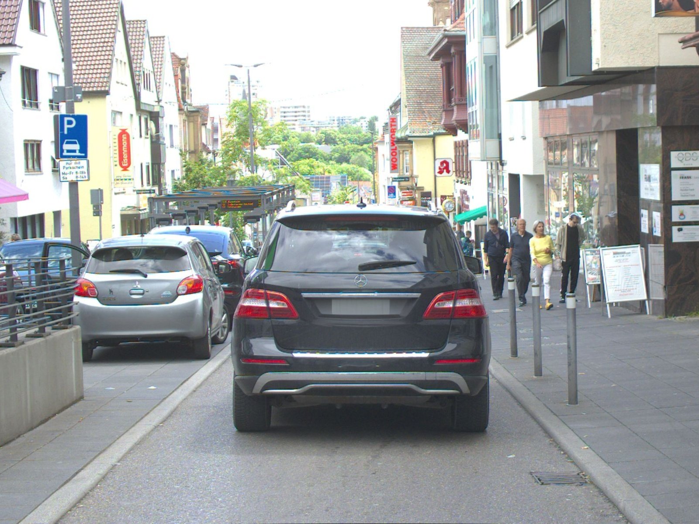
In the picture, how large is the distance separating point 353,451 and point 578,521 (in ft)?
8.98

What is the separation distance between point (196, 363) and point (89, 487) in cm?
837

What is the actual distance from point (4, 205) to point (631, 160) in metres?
27.0

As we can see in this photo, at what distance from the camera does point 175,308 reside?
1729 cm

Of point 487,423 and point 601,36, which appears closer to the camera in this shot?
point 487,423

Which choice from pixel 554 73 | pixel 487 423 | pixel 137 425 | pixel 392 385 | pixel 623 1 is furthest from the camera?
pixel 554 73

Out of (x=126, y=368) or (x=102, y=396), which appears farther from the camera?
(x=126, y=368)

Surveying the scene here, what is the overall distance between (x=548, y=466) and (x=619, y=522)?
186cm

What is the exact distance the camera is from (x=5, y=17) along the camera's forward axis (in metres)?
53.6

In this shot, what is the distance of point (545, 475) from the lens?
9475 millimetres

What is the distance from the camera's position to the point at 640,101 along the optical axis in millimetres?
24136

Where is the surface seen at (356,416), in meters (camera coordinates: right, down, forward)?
(0.06, 1.28, 12.45)

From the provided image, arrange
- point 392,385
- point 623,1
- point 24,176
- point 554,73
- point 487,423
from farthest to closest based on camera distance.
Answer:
1. point 24,176
2. point 554,73
3. point 623,1
4. point 487,423
5. point 392,385

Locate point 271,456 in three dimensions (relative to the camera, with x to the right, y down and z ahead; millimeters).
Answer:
(-537, 1318, 10251)

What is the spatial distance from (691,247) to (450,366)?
12.7 metres

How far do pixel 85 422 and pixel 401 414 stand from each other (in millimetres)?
2639

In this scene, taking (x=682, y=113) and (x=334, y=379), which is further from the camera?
(x=682, y=113)

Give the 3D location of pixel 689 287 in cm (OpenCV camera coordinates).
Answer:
(499, 37, 2193)

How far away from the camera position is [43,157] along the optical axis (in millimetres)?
55338

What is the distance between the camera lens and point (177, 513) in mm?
8299

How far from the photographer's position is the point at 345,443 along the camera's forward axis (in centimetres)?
1079

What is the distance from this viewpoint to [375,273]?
1040 centimetres

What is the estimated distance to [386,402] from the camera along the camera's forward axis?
10655mm
